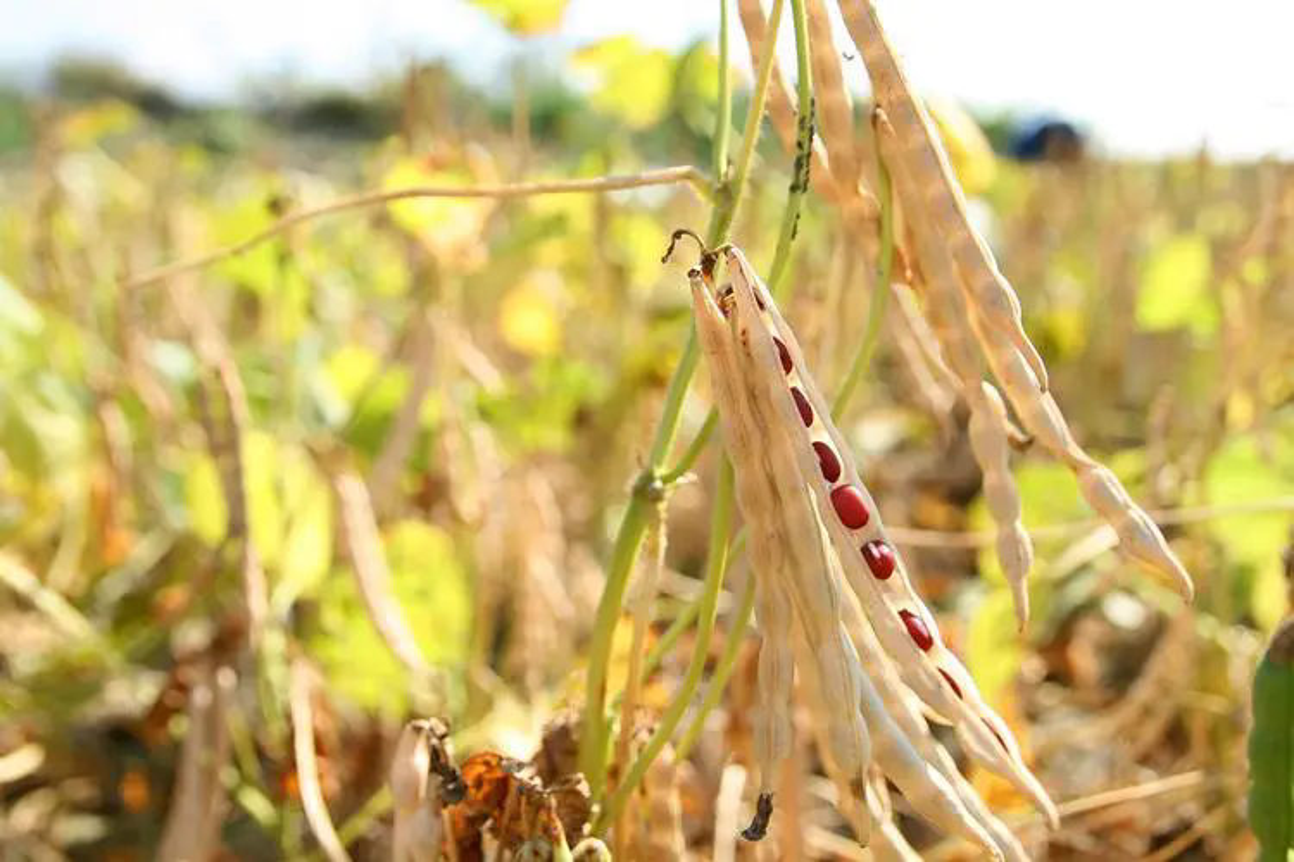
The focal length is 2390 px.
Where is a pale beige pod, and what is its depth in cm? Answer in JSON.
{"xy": [868, 537], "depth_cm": 36.7}
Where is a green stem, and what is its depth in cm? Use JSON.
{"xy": [697, 652], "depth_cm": 40.4}
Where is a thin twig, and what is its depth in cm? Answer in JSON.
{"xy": [432, 192], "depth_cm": 41.0}
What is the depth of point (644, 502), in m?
0.41
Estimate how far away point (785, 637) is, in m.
0.36
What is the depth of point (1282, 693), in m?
0.40
